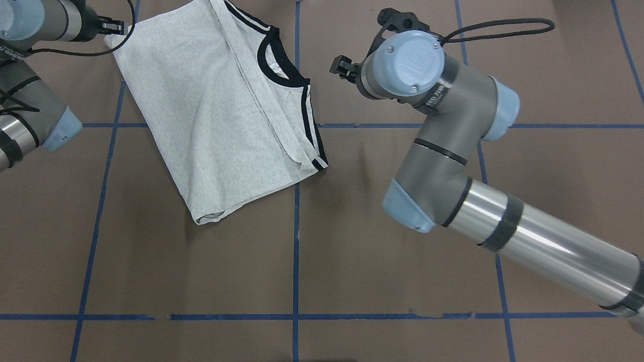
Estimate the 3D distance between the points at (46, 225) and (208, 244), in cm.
33.1
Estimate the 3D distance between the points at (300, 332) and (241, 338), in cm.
10.8
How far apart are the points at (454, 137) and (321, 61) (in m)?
0.524
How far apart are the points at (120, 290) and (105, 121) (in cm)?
37.4
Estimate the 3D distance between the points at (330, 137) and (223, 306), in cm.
41.1
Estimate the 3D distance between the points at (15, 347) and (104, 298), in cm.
16.9
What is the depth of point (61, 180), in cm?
85.0
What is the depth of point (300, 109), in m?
0.901
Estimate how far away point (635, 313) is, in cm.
48.0
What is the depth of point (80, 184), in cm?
84.4
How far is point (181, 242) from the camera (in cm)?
80.1
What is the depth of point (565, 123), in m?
0.903
